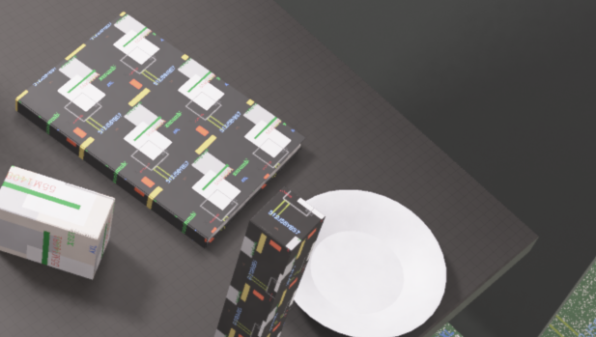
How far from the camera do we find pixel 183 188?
1107 mm

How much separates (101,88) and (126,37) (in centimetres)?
6.8

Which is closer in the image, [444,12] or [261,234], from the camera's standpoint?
[261,234]

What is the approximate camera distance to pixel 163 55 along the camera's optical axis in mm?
1191

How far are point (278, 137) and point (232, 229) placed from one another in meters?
0.10

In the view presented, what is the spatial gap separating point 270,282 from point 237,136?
0.845ft

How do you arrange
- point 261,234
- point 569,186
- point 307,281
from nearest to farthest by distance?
point 261,234 → point 307,281 → point 569,186

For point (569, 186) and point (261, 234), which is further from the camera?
point (569, 186)

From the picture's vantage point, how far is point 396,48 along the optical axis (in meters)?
1.62

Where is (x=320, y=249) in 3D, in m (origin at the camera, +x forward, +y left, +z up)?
(1.113, -0.019, -0.071)

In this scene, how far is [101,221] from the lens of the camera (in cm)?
101.6

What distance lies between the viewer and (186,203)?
3.604 feet

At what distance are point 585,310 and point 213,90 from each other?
936 mm

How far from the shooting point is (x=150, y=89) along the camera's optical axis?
1164 mm

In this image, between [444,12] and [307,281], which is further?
[444,12]

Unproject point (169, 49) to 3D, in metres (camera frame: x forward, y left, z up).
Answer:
(1.197, 0.121, 0.112)

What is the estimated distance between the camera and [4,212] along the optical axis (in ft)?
3.31

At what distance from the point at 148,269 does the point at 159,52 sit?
0.751 ft

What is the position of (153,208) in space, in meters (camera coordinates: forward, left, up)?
(1.103, 0.126, -0.034)

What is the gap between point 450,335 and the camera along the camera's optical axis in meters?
1.84

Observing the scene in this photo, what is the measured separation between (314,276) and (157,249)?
0.447ft

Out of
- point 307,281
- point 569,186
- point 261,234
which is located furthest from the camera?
point 569,186

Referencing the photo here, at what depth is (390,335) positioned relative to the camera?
1.06 metres
